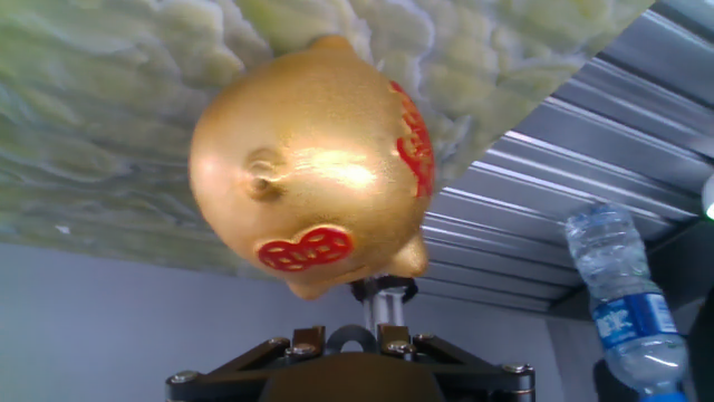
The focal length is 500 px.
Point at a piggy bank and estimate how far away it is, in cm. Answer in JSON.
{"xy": [310, 163], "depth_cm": 22.8}
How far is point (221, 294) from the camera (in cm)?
65.4
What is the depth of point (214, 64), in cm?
30.4
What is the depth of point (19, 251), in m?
0.51
